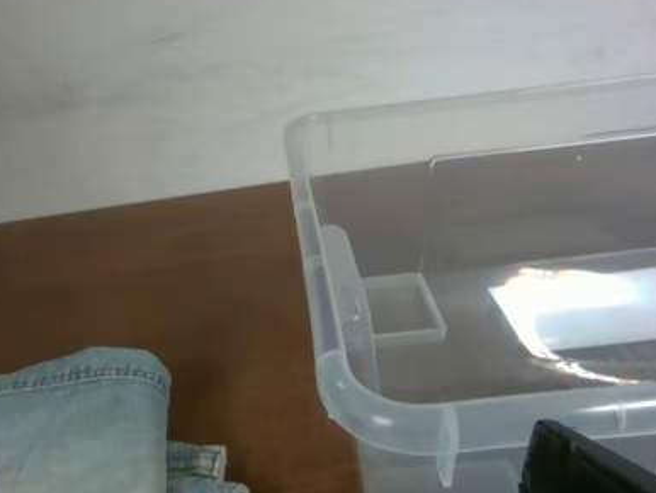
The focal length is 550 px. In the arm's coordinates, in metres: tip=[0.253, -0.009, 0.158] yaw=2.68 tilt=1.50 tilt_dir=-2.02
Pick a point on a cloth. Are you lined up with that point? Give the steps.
Cloth: at (99, 488)
Spot straight below the gripper: below the picture
Error right in the picture ≈ -0.089 m
Error up in the picture ≈ 0.098 m
Picture right, in the arm's axes = (cos(yaw), sin(yaw)) = (cos(2.68), sin(2.68)) = (-0.895, 0.445)
Picture up, in the arm's axes = (-sin(yaw), cos(yaw)) = (-0.445, -0.895)
Move = error right · picture right + error up · picture up = -0.089 · (-0.895, 0.445) + 0.098 · (-0.445, -0.895) = (0.036, -0.127) m
Target = tip + move = (0.253, -0.009) + (0.036, -0.127) = (0.289, -0.136) m
Distance to move = √(0.036² + (-0.127)²) = 0.132 m
Lined up (within 0.02 m)? 0.132 ≥ 0.02, so no
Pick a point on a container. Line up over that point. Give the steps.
Container: at (553, 230)
Spot straight below the gripper: below the picture
Error right in the picture ≈ 0.196 m
Error up in the picture ≈ 0.287 m
Picture right, in the arm's axes = (cos(yaw), sin(yaw)) = (cos(2.68), sin(2.68)) = (-0.895, 0.445)
Picture up, in the arm's axes = (-sin(yaw), cos(yaw)) = (-0.445, -0.895)
Move = error right · picture right + error up · picture up = 0.196 · (-0.895, 0.445) + 0.287 · (-0.445, -0.895) = (-0.303, -0.170) m
Target = tip + move = (0.253, -0.009) + (-0.303, -0.170) = (-0.050, -0.179) m
Distance to move = √((-0.303)² + (-0.170)²) = 0.347 m
Lined up already (within 0.02 m)? 0.347 ≥ 0.02, so no
